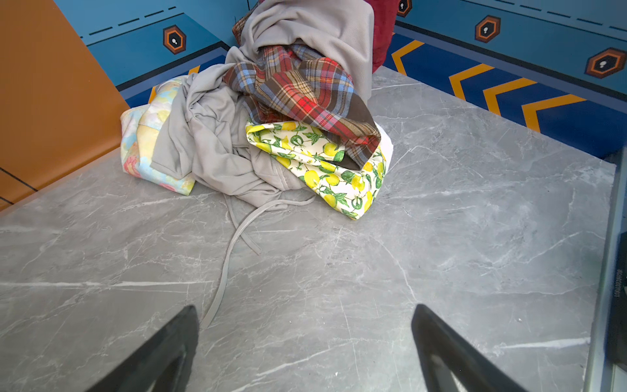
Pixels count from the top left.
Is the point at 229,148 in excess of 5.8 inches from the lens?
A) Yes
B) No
A)
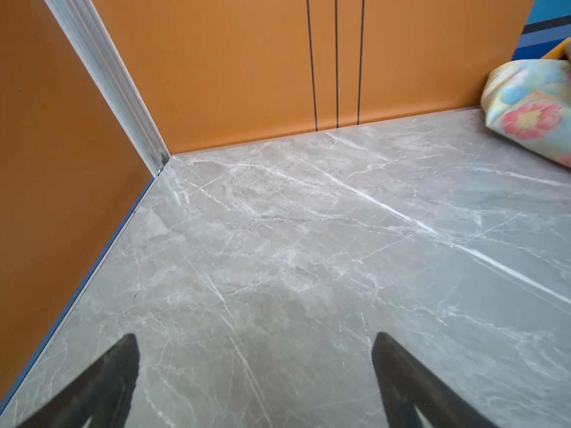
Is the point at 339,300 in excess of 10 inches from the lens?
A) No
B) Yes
A)
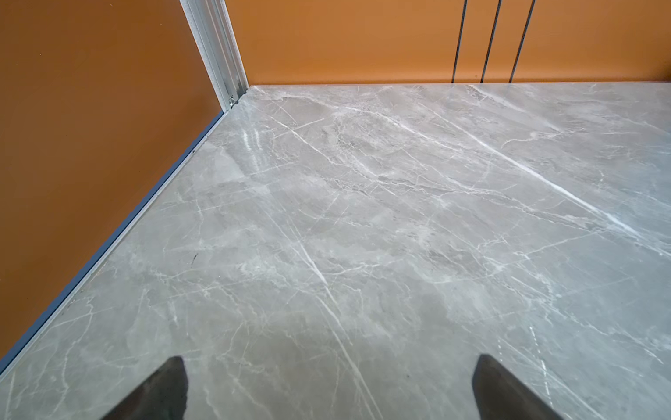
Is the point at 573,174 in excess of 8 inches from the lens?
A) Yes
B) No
A)
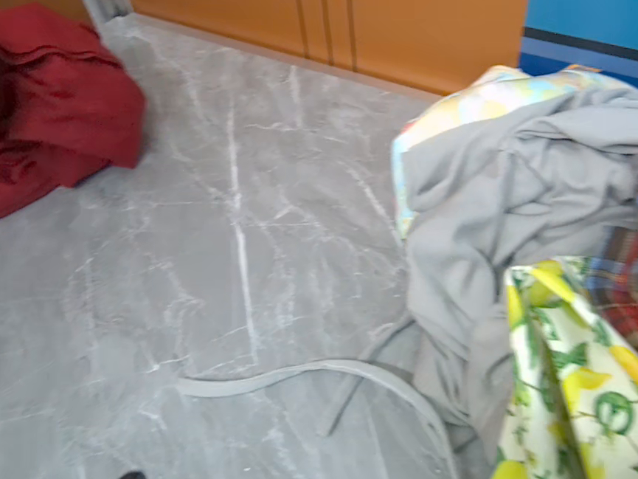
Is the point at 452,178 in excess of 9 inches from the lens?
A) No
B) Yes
B)
